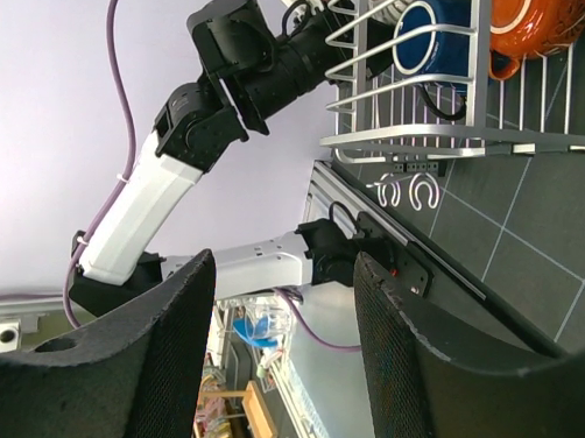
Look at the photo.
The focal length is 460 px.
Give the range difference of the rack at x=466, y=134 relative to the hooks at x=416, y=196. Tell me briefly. Something like -274 mm.
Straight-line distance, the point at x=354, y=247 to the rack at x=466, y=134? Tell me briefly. I get 411 mm.
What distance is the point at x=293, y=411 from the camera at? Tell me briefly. It's about 1083 mm away.
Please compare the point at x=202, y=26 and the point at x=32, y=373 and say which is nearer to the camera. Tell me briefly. The point at x=32, y=373, by the look of it.
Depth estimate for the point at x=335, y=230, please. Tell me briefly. Maybe 663 mm.
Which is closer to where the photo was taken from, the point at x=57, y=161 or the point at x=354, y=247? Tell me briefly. The point at x=354, y=247, I think.
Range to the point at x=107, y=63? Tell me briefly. I'd say 729 mm.
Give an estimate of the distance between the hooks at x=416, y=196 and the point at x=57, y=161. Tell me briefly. It's about 601 mm.
